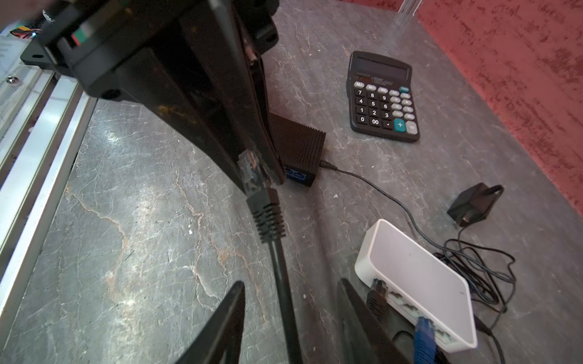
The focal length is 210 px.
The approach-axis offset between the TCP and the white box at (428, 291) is 6.3 centimetres.
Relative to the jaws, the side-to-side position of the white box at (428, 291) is 13.3 centimetres right.
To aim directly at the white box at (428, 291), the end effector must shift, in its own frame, down.
